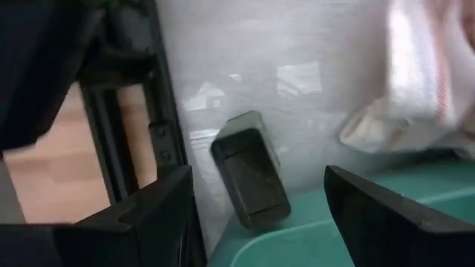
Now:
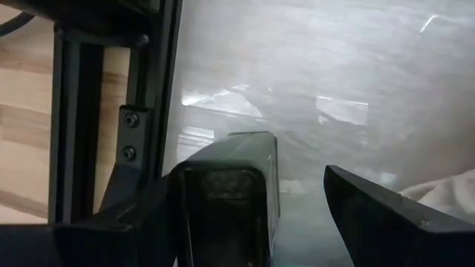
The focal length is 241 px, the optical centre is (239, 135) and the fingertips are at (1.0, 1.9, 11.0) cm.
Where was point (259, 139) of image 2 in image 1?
[248, 116]
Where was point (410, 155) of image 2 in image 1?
[349, 96]
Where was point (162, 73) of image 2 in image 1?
[168, 92]
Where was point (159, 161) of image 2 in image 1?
[185, 156]
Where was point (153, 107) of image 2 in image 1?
[170, 118]
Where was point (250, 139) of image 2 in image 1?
[243, 118]
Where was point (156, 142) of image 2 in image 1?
[178, 141]
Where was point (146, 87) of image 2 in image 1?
[161, 106]
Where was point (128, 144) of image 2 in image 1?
[162, 149]
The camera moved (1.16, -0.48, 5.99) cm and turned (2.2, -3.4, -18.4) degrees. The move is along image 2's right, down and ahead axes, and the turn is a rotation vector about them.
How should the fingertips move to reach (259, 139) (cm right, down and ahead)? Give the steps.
In image 1: (248, 116)
Lens distortion: small
With the camera's turn undone = (248, 116) rotated by (-2.2, 3.4, 18.4) degrees = (266, 131)
Disparity in y = 131 − 139 = -8 px, too small to triangulate
Depth by eye ≈ 12.4 cm
Right of the camera = (x − centre x) × depth ÷ focal length = (259 − 239) × 12.4 ÷ 241 = 1.0 cm
Down from the camera = (y − centre y) × depth ÷ focal length = (139 − 135) × 12.4 ÷ 241 = 0.2 cm
Offset = (right, down, depth) − fingertips = (1.0, 0.2, 12.4) − (1.0, 1.9, 11.0) = (0.0, -1.7, 1.4) cm
Between the fingers? no
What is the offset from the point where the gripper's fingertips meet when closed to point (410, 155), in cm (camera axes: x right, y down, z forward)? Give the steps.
In image 1: (349, 96)
Lens distortion: small
With the camera's turn undone = (349, 96) rotated by (-2.2, 3.4, 18.4) degrees = (372, 144)
Disparity in x = 372 − 410 = -38 px
Pixels from centre = 372 − 239 = 133 px
Depth = (focal length × move right − pixels from centre × move ahead) ÷ disparity = (241 × 1.16 − 133 × 5.99) ÷ (-38) = (279.56 − 796.67) ÷ (-38) = -517.11 ÷ (-38) = 13.6 cm
Right of the camera ≈ 9.8 cm
Down from the camera ≈ 1.1 cm
Offset = (right, down, depth) − fingertips = (9.8, 1.1, 13.6) − (1.0, 1.9, 11.0) = (8.8, -0.8, 2.6) cm
Between the fingers? no
